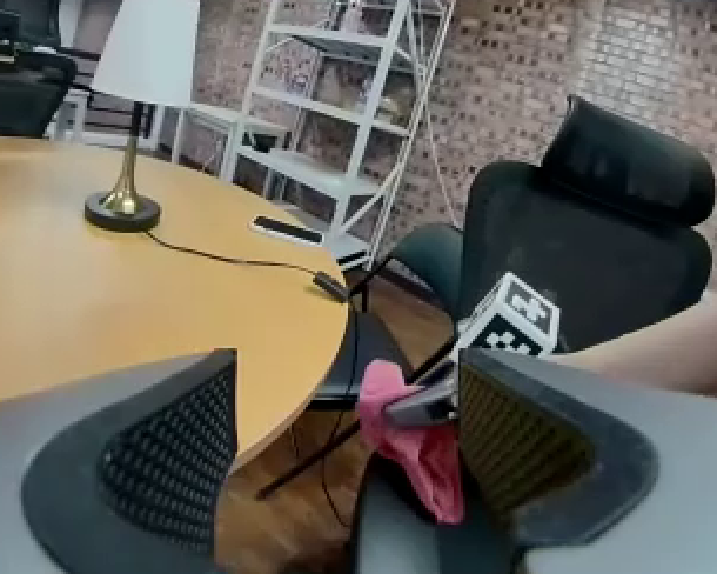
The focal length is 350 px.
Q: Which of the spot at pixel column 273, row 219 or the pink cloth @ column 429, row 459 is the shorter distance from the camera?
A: The pink cloth @ column 429, row 459 is closer to the camera.
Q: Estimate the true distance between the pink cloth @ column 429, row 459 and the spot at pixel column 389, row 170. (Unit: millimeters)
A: Looks like 2112 millimeters.
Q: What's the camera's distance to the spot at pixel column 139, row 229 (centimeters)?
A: I'd say 50.2 centimeters.
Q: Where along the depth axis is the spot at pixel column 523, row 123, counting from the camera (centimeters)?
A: 177.8 centimeters, roughly.
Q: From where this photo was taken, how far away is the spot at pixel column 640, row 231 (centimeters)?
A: 54.0 centimeters or so.
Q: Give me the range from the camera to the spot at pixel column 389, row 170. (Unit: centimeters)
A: Close to 226.9 centimeters.
